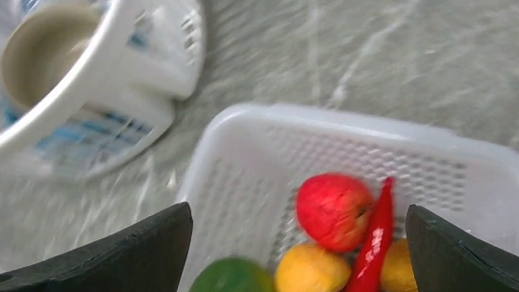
Operator: What lateral offset do the fingertips have to make up to be aligned with the red apple @ (333, 203)? (Unit: mm) Use signs: + is right.
Robot: +23
Operator: Tool tip moves 48 millimeters along its heading. Still short of the red apple @ (333, 203) afterwards?
Robot: Yes
